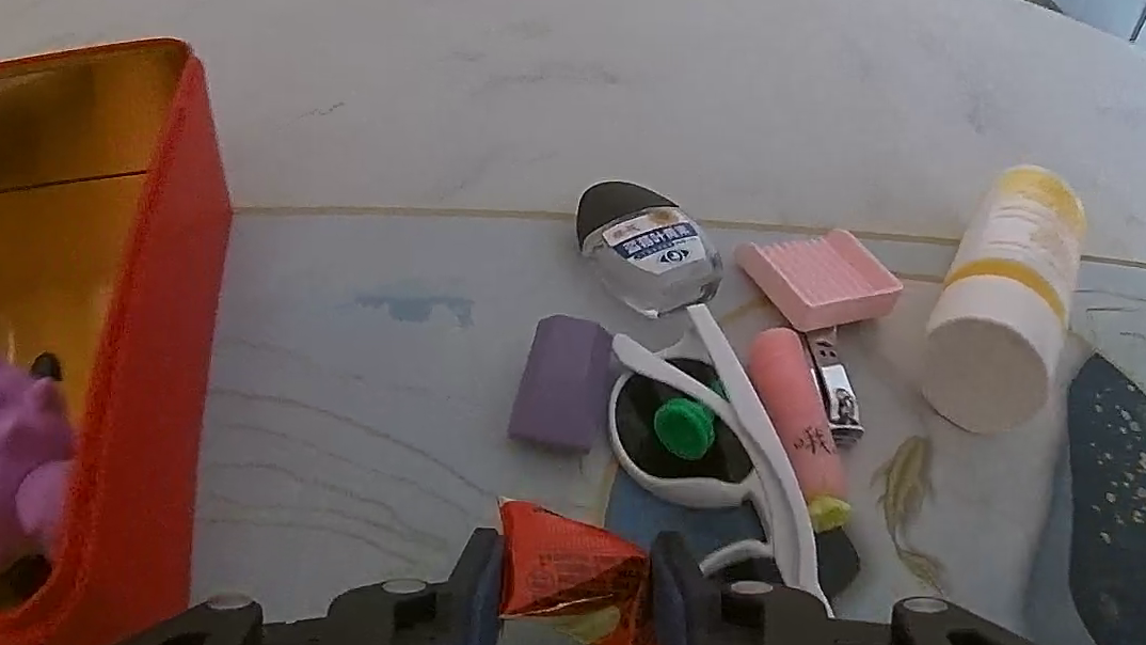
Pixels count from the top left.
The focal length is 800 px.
Q1. With x increasing to the right across the image, is the x-coordinate of the red triangular snack packet @ (581, 587) less than that of the nail clipper @ (837, 390)?
(1) no
(2) yes
A1. (2) yes

Q2. Which piece, right or left, would the nail clipper @ (837, 390) land in if the picture were sliced top to bottom at a point between the dark cap @ (624, 207) and the nail clipper @ (837, 390)?
(1) right
(2) left
A2. (1) right

